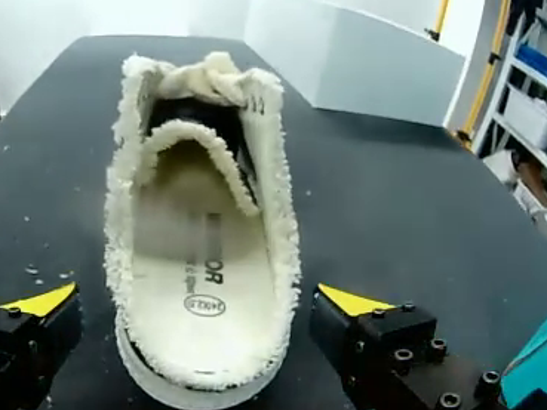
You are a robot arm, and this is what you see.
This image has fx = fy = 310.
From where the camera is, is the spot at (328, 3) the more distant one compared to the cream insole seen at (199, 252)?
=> Yes
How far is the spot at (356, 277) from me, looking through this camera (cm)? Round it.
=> 20 centimetres
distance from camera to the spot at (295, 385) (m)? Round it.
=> 0.13 metres
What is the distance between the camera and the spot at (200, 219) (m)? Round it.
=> 0.16 metres
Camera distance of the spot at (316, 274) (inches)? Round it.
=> 8 inches
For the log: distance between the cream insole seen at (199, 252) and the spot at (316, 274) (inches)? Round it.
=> 3 inches
